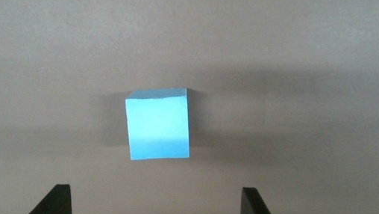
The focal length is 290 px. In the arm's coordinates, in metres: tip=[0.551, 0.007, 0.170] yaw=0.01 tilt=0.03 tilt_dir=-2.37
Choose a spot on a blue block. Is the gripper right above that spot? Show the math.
Blue block: pixel (157, 124)
Where the gripper would land: (166, 147)
Gap right in the picture ≈ -0.008 m
Gap up in the picture ≈ 0.022 m
Picture right, in the arm's axes = (cos(yaw), sin(yaw)) = (cos(0.01), sin(0.01)) = (1.000, 0.010)
Picture up, in the arm's axes = (-sin(yaw), cos(yaw)) = (-0.010, 1.000)
Move = gap right × picture right + gap up × picture up = -0.008 × (1.000, 0.010) + 0.022 × (-0.010, 1.000) = (-0.008, 0.022) m
New position = tip + move = (0.551, 0.007) + (-0.008, 0.022) = (0.543, 0.029) m
Length of the move = √((-0.008)² + 0.022²) = 0.023 m
Lined up (within 0.02 m)? 0.023 ≥ 0.02, so no
